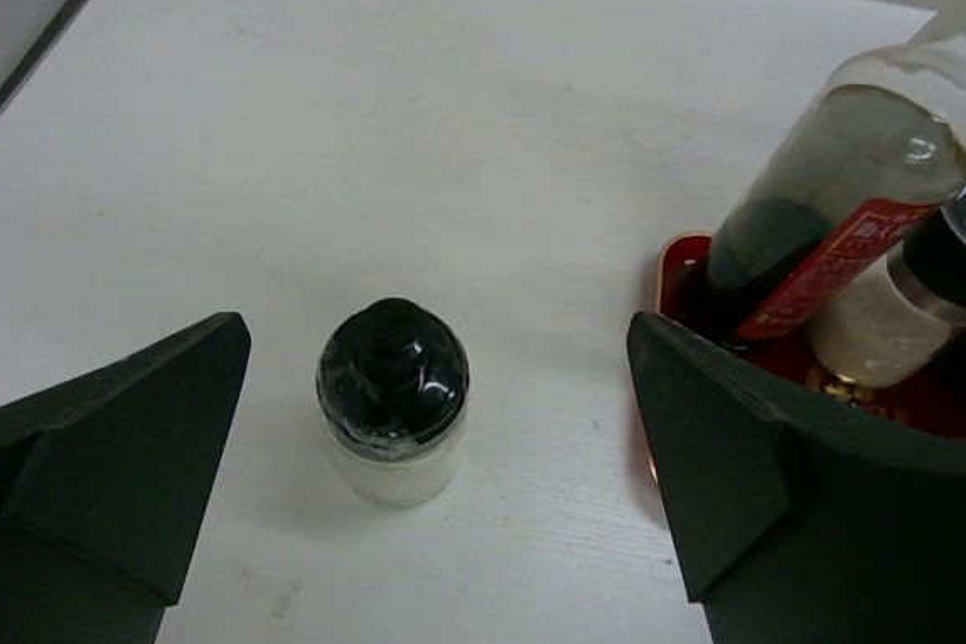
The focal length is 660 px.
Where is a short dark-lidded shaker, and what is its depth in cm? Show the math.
Pixel: (393, 398)
Edges: (317, 402), (467, 402)
Span in the image = 467 - 317 = 150 px
Physical span ≈ 5.5 cm
Depth = focal length * physical span / span in the image = 660 * 5.5 / 150 = 24.2 cm
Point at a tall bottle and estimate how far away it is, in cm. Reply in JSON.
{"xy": [848, 204], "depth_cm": 25.7}
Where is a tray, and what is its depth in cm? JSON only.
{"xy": [688, 289], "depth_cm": 38.2}
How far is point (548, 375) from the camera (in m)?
0.366
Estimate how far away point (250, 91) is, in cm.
46.5
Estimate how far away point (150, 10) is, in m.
0.504
